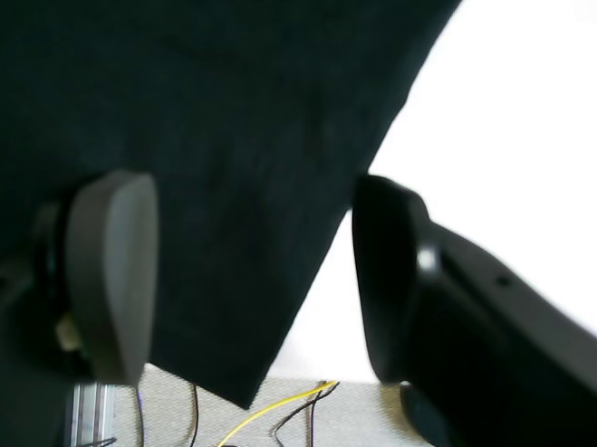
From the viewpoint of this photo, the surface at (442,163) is 7.4 inches away.
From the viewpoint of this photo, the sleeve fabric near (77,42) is 6.8 inches away.
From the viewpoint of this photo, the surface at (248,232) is 7.0 inches away.
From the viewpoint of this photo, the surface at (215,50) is 7.0 inches away.
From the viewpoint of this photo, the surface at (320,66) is 7.1 inches away.
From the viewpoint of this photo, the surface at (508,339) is 2.7 inches away.
